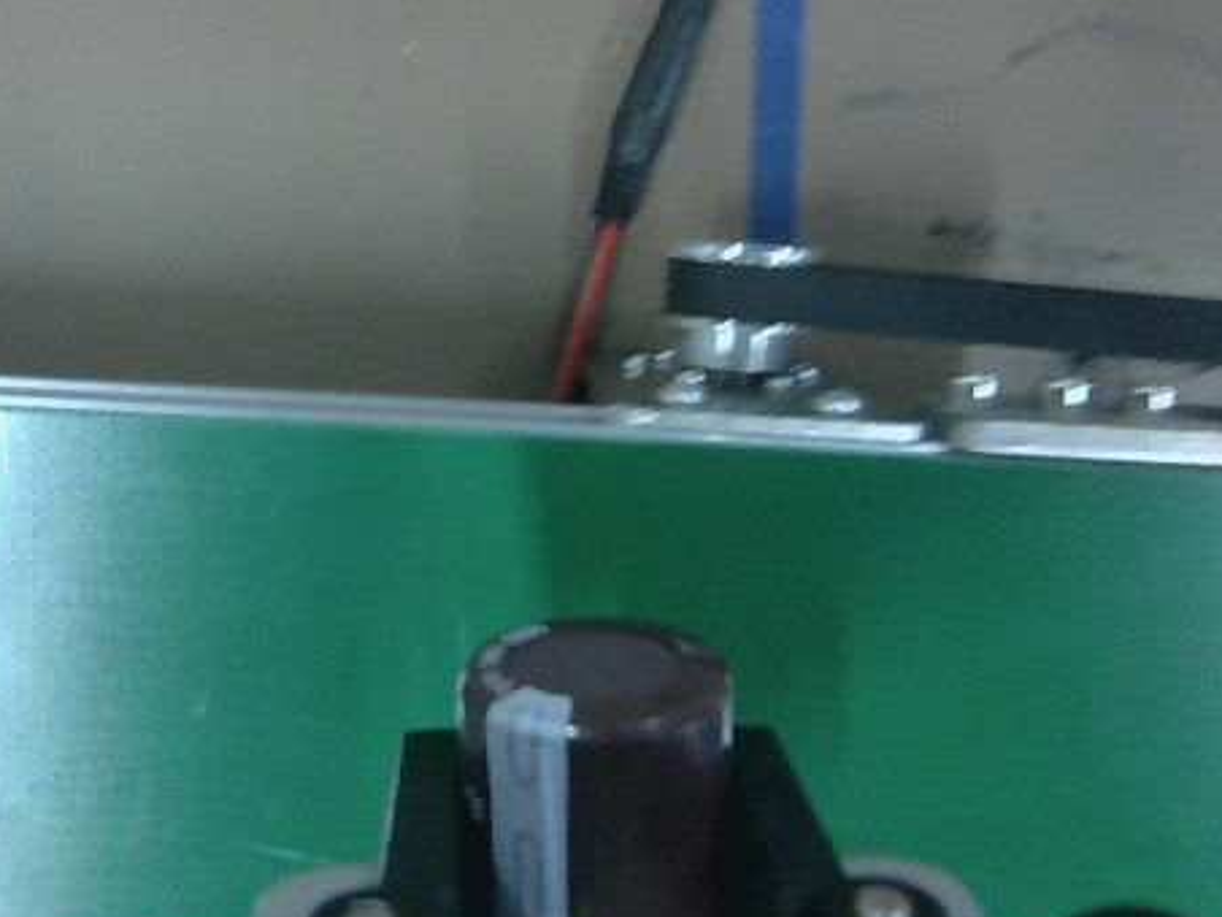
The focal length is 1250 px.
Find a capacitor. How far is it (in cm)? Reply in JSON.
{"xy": [598, 723], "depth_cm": 12.2}
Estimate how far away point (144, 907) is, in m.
0.181
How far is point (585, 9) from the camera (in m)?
0.230
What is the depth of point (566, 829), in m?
0.122
